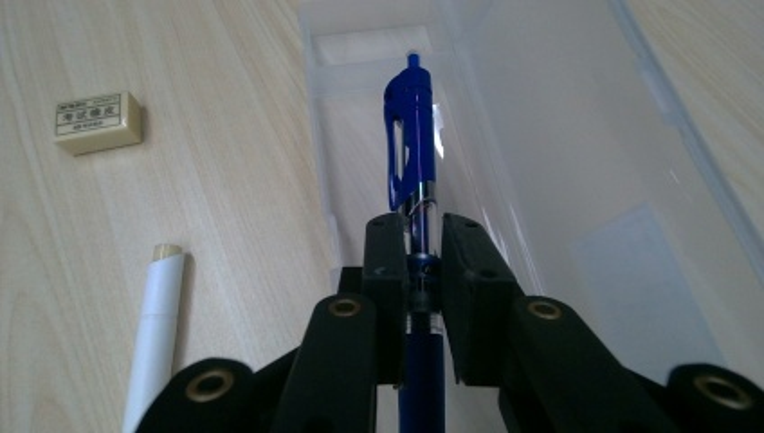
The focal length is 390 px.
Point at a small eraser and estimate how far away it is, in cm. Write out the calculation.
Pixel: (100, 119)
Endpoints: (93, 98), (102, 148)
Size in pixels = sqrt((102 - 93)^2 + (148 - 98)^2) = 51 px
Physical size ≈ 2.3 cm
Distance from the camera = focal length * physical size / size in pixels = 390 * 2.3 / 51 = 17.6 cm
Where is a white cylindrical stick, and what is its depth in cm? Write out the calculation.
Pixel: (157, 323)
Endpoints: (138, 337), (173, 342)
Size in pixels = sqrt((173 - 138)^2 + (342 - 337)^2) = 35 px
Physical size ≈ 1.2 cm
Distance from the camera = focal length * physical size / size in pixels = 390 * 1.2 / 35 = 13.4 cm
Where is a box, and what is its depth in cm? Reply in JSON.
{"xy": [577, 166], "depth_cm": 13.0}
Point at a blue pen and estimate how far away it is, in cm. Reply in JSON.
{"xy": [409, 87], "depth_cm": 10.7}
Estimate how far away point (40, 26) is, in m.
0.211
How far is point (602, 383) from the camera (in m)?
0.052
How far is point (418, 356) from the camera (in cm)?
8.4
